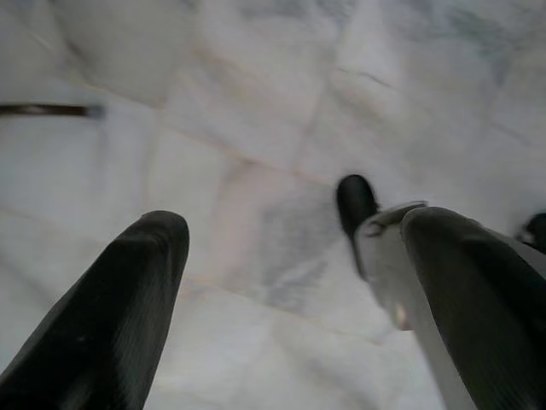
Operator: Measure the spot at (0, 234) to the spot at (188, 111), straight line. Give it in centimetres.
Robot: 60.6
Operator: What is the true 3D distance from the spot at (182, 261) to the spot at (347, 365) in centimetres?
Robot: 63.9
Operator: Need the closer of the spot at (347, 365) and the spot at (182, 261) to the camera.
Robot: spot at (182, 261)
